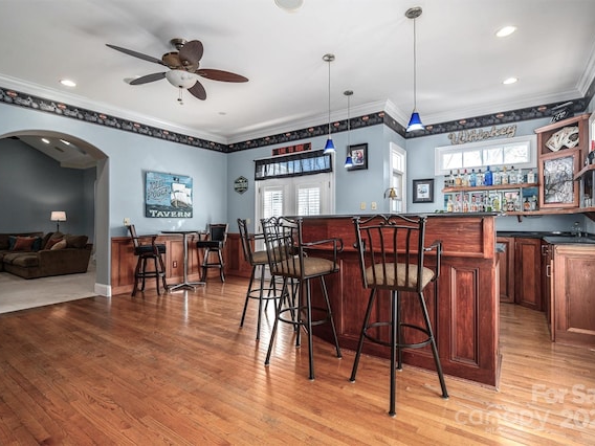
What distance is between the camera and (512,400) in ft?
6.42

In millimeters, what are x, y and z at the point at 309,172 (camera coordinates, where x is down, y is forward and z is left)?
(-906, 5625, -220)

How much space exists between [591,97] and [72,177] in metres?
12.6

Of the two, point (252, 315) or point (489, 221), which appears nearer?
point (489, 221)

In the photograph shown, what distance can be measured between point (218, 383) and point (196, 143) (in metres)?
5.22

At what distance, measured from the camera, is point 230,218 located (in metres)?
6.95

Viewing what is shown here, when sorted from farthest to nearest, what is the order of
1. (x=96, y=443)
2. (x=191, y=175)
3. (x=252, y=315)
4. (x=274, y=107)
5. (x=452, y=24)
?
1. (x=191, y=175)
2. (x=274, y=107)
3. (x=252, y=315)
4. (x=452, y=24)
5. (x=96, y=443)

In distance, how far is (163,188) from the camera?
228 inches

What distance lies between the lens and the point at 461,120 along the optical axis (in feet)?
16.7

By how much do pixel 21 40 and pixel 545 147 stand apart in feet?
20.8

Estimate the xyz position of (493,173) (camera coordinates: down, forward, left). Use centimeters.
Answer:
(-77, 480, -303)

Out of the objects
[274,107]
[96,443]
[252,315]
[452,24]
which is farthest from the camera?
[274,107]

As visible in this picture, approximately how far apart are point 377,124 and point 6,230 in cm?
1017

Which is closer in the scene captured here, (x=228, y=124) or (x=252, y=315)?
(x=252, y=315)

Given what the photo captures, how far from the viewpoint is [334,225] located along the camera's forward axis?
275 centimetres

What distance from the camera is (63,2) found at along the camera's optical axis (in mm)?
2670

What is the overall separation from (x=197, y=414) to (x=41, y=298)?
14.8 ft

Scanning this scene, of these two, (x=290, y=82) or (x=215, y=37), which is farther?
(x=290, y=82)

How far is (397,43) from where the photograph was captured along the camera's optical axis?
318 cm

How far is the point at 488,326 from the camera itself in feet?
6.96

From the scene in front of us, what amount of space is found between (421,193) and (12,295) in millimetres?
6907

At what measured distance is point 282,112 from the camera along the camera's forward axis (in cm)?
532

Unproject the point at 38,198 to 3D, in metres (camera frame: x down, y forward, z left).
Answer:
(-0.73, 9.51, 7.62)
